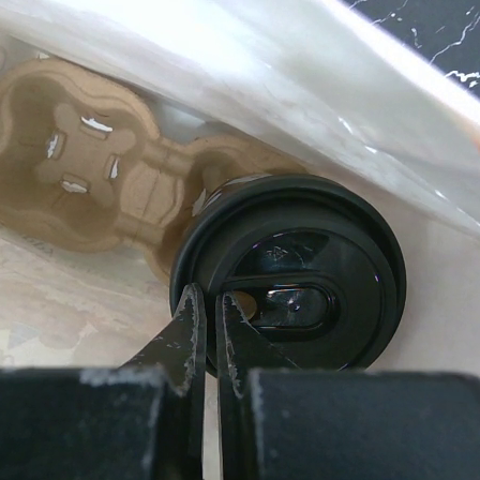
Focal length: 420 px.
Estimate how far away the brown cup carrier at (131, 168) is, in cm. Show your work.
Physical size: about 9.6 cm
Endpoints: (97, 251), (154, 116)
Size in pixels = sqrt((154 - 97)^2 + (251 - 116)^2) = 147 px
Depth = focal length * physical size / size in pixels = 420 * 9.6 / 147 = 27.4 cm
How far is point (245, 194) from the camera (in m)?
0.14
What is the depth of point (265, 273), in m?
0.15
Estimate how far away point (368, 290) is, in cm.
14.8
